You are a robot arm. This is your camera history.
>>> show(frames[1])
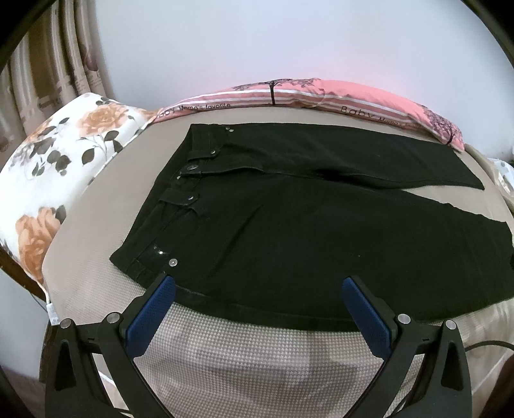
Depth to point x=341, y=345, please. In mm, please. around 137 mm
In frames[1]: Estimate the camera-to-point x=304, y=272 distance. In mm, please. around 188 mm
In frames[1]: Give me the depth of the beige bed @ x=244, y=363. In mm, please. around 136 mm
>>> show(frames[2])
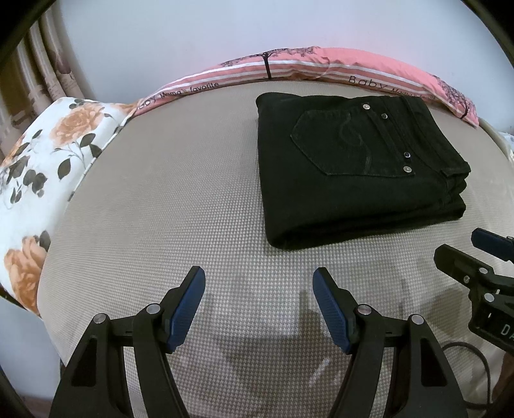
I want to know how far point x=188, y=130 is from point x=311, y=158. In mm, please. around 237 mm
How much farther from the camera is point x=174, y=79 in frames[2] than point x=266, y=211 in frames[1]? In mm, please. 301 mm
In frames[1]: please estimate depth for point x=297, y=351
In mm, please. around 139 mm
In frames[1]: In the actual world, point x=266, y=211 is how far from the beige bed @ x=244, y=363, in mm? around 172 mm
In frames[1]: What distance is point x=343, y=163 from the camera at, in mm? around 295 mm
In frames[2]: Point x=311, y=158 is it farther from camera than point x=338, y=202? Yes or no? yes
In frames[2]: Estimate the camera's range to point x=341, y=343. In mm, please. around 65 mm
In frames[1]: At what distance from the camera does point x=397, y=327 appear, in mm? around 58 mm
